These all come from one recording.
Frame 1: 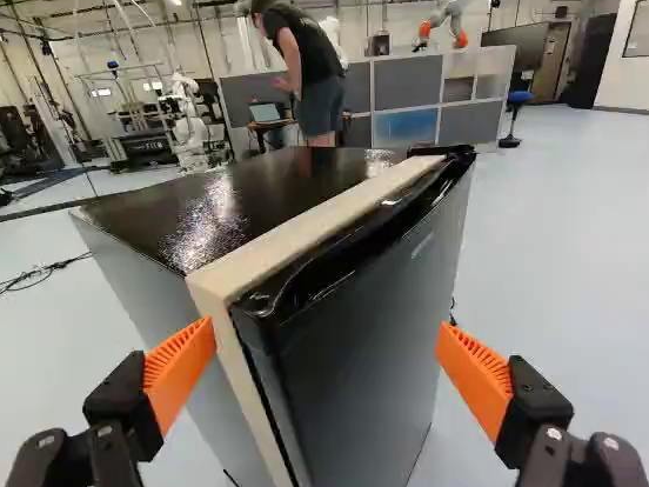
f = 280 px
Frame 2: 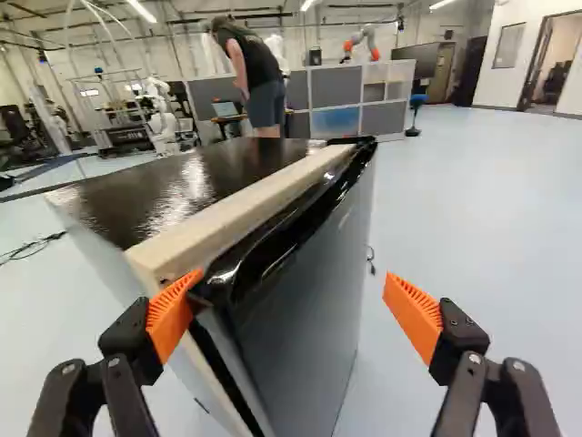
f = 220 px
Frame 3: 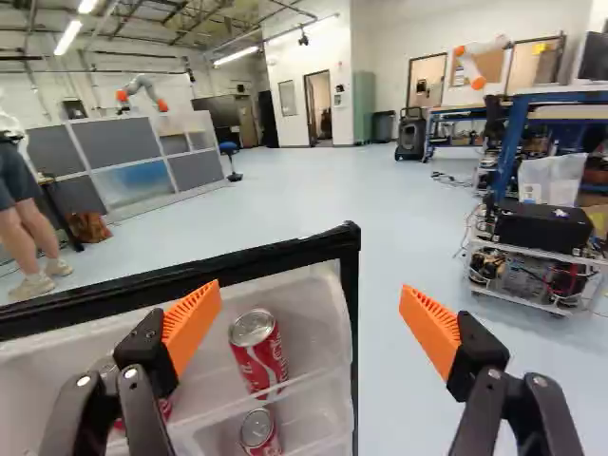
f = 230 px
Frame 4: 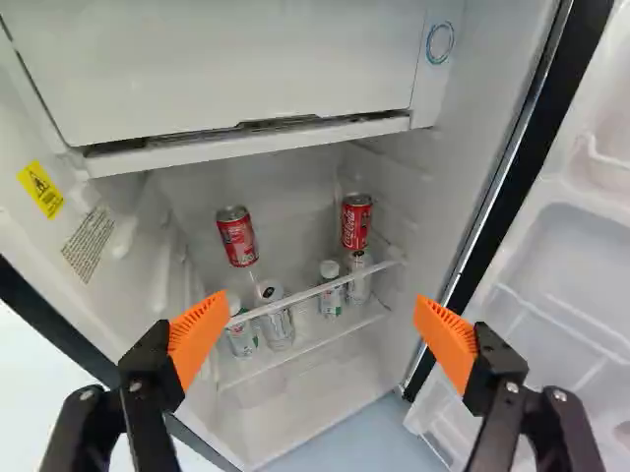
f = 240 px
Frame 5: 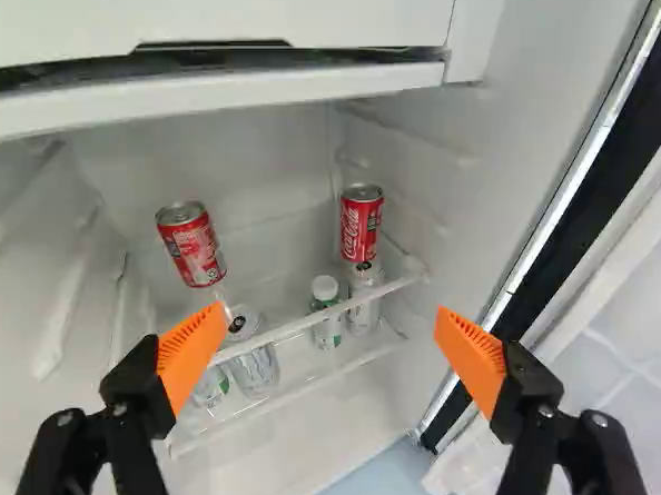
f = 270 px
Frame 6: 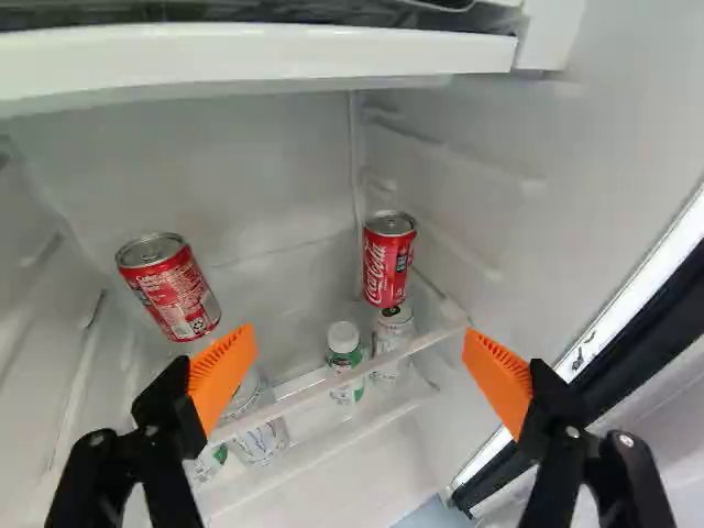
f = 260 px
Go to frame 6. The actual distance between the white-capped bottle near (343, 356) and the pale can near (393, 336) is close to 0.07 metres.
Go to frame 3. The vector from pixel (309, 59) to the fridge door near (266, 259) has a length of 8.02 metres.
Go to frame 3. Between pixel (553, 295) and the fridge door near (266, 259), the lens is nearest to the fridge door near (266, 259).
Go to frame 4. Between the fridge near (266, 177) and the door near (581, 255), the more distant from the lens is the fridge.
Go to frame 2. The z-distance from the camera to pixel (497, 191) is 2.00 metres.
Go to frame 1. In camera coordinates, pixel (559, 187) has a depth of 2.55 metres.
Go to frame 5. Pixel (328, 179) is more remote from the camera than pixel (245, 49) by 0.37 metres.
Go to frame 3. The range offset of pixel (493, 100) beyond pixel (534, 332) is 1.82 metres.
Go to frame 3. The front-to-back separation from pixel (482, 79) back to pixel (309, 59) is 2.84 metres.
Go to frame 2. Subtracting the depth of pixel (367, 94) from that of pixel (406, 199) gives -1.58 metres.
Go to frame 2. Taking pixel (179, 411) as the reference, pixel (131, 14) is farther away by 3.91 metres.
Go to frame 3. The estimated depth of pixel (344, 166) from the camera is 4.63 metres.
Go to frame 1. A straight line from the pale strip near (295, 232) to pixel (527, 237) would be 2.07 metres long.
